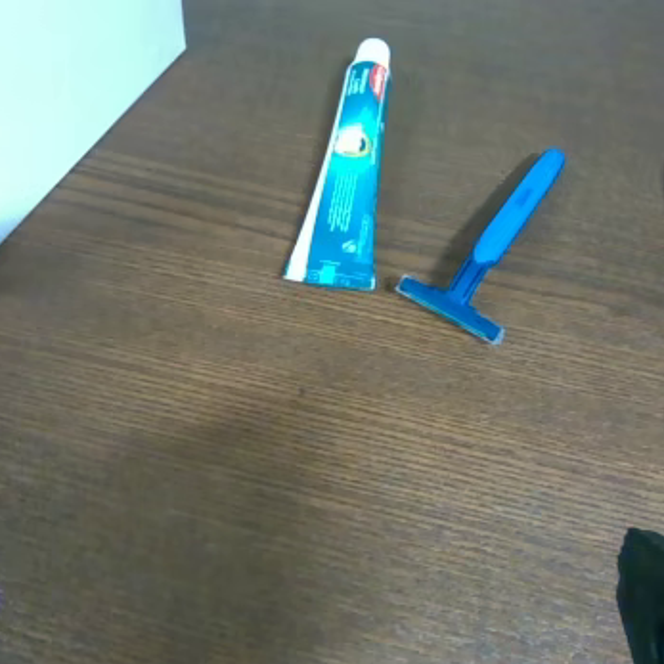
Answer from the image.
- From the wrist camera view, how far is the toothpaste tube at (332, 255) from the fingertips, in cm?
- Distance is 16.3 cm.
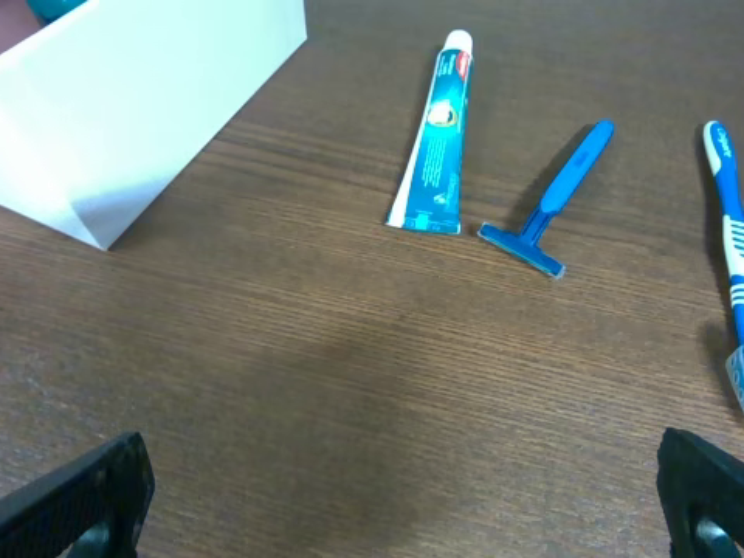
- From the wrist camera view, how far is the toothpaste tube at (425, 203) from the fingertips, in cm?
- Distance is 16.4 cm.
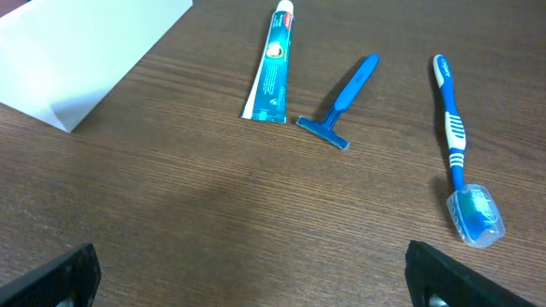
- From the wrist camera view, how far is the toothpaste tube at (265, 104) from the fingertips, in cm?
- Distance is 16.4 cm.
